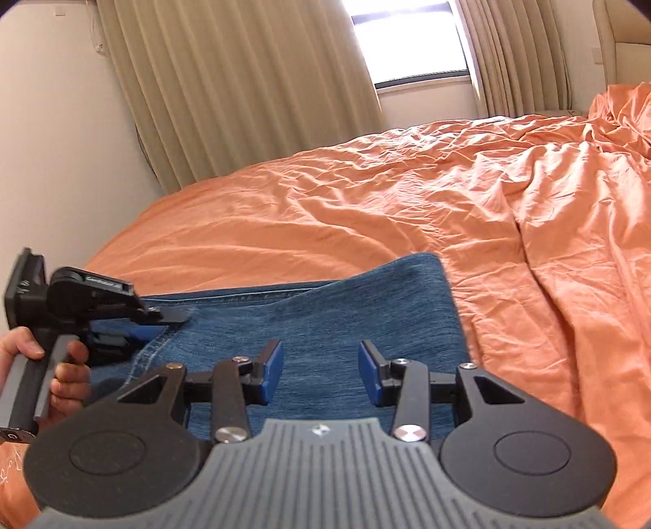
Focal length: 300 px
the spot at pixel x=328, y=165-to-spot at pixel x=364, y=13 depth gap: 18.5 inches
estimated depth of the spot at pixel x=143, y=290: 17.3 inches
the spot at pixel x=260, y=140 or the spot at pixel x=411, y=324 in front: the spot at pixel x=411, y=324
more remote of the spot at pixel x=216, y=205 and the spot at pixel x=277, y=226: the spot at pixel x=216, y=205
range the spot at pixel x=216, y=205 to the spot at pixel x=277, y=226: 13.9 inches
